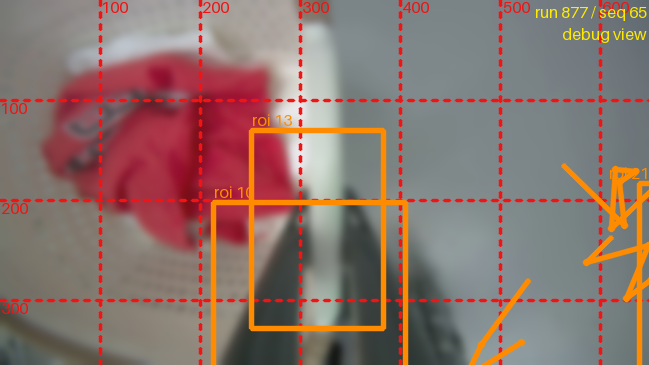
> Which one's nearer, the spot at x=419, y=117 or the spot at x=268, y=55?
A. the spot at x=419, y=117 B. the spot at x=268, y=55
B. the spot at x=268, y=55
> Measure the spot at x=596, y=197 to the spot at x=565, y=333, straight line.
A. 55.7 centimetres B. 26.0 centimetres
B. 26.0 centimetres
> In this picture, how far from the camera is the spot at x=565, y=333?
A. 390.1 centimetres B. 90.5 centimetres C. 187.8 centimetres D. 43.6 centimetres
D. 43.6 centimetres
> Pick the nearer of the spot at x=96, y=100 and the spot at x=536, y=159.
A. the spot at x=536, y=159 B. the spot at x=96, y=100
B. the spot at x=96, y=100
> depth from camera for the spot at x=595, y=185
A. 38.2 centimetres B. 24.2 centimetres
A. 38.2 centimetres
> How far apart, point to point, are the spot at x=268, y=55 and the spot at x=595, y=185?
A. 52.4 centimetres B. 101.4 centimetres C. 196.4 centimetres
A. 52.4 centimetres
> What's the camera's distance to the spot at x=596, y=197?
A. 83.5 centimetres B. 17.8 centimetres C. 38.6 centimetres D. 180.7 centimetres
C. 38.6 centimetres
